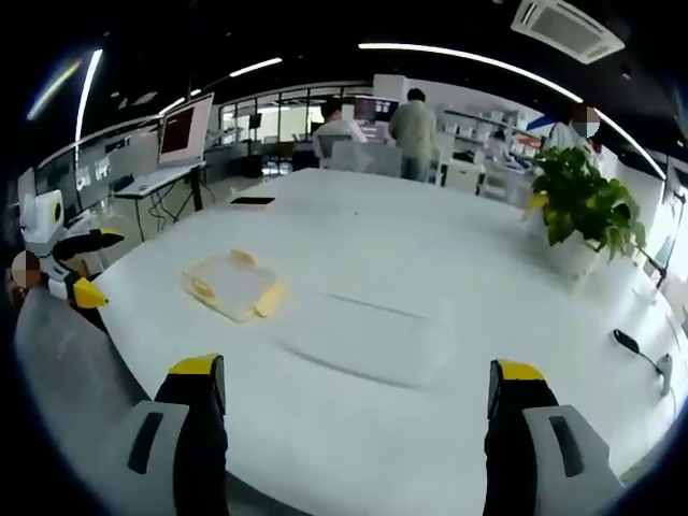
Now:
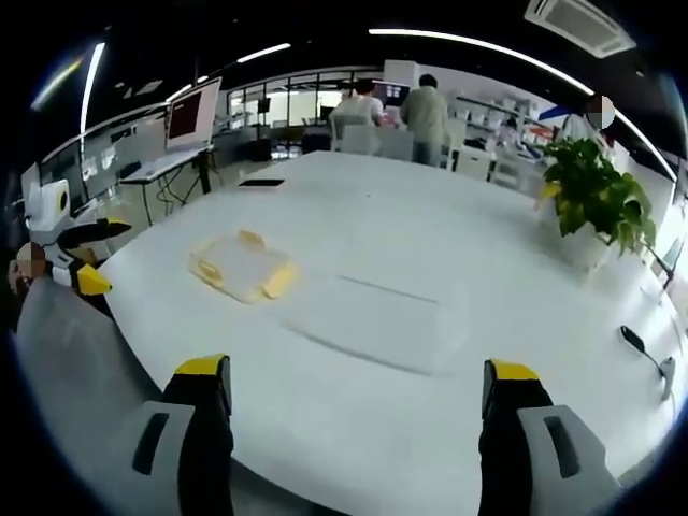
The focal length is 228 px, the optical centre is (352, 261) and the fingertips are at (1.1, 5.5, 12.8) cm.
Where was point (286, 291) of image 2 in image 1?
[276, 310]
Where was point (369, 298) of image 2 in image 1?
[357, 315]
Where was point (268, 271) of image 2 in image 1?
[258, 290]
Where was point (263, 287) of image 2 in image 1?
[255, 306]
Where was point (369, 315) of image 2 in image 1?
[358, 332]
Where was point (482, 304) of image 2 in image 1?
[470, 318]
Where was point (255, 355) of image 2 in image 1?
[248, 372]
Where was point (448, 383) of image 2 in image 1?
[437, 397]
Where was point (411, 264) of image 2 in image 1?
[399, 281]
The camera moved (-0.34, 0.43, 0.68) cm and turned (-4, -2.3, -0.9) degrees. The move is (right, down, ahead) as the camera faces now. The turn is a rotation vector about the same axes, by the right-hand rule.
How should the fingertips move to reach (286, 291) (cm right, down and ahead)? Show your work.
In image 1: (276, 310)
Lens distortion: small
Without the rotation = (276, 310) rotated by (4, 2.3, 0.9) degrees = (286, 292)
Parallax in y = 292 - 291 = 1 px, too small to triangulate
Depth ≈ 29.3 cm
Right of the camera ≈ -8.8 cm
Down from the camera ≈ 4.0 cm
From the fingertips = (right, down, depth) - fingertips = (-8.8, 4.0, 29.3) - (1.1, 5.5, 12.8) = (-9.9, -1.5, 16.5) cm
Is that point where the fingertips would close? no
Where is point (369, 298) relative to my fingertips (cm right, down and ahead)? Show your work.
In image 1: (357, 315)
Lens distortion: small
Without the rotation = (357, 315) rotated by (4, 2.3, 0.9) degrees = (365, 299)
Parallax in x = 365 - 369 = -4 px, too small to triangulate
Depth ≈ 29.2 cm
Right of the camera = (x - centre x) * depth / focal length = (369 - 352) * 29.2 / 228 = 2.2 cm
Down from the camera = (y - centre y) * depth / focal length = (298 - 261) * 29.2 / 228 = 4.7 cm
From the fingertips = (right, down, depth) - fingertips = (2.2, 4.7, 29.2) - (1.1, 5.5, 12.8) = (1.1, -0.8, 16.4) cm
Is that point where the fingertips would close? no
